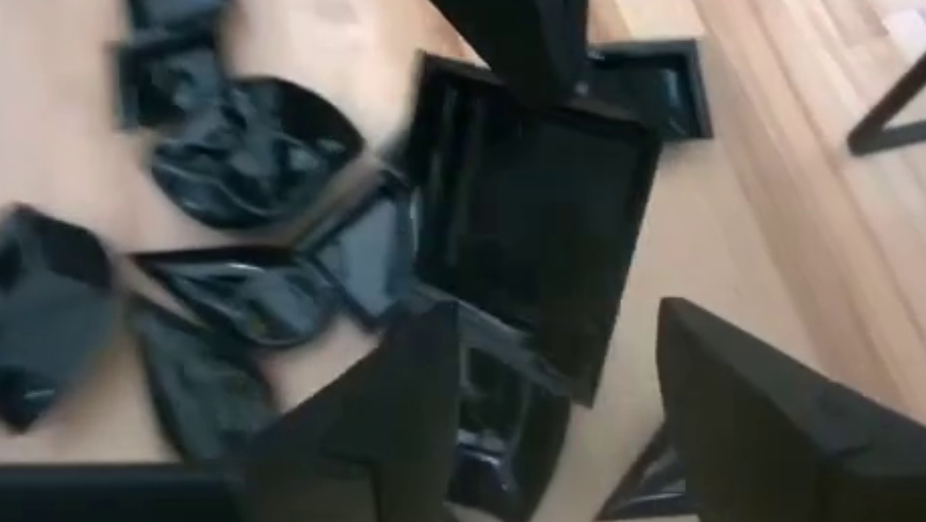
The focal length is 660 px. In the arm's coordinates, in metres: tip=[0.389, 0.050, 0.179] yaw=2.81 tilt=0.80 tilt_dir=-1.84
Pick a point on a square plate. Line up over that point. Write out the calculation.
Square plate: at (538, 231)
Spot straight below the gripper: (563, 367)
Gap right in the image ≈ -0.005 m
Gap up in the image ≈ 0.026 m
Image right, in the arm's axes = (cos(yaw), sin(yaw)) = (cos(2.81), sin(2.81)) = (-0.946, 0.326)
Image up, in the arm's axes = (-sin(yaw), cos(yaw)) = (-0.326, -0.946)
Move = gap right × image right + gap up × image up = -0.005 × (-0.946, 0.326) + 0.026 × (-0.326, -0.946) = (-0.004, -0.026) m
Target = tip + move = (0.389, 0.050) + (-0.004, -0.026) = (0.385, 0.024) m
Distance to move = √((-0.004)² + (-0.026)²) = 0.026 m
Already lined up (within 0.02 m)? 0.026 ≥ 0.02, so no
